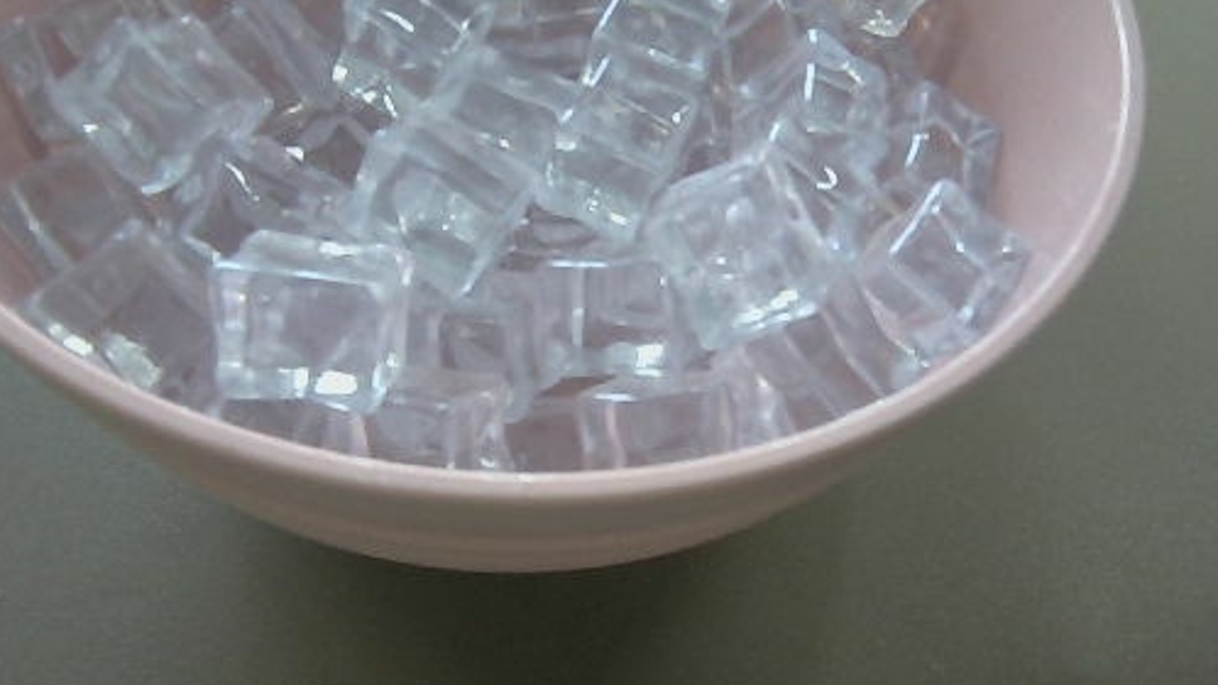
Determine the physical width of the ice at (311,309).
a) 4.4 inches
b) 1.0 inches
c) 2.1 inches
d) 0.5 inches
b
